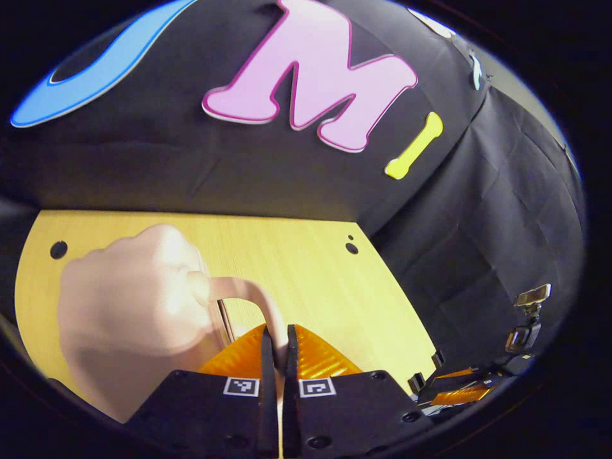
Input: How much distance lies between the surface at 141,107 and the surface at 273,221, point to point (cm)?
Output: 48.4 centimeters
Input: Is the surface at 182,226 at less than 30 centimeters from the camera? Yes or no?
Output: no
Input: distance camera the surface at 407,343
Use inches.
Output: 19.7 inches
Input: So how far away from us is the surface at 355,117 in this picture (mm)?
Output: 346 millimeters
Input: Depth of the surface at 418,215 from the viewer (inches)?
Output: 34.4 inches
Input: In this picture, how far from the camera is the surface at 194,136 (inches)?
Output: 10.7 inches
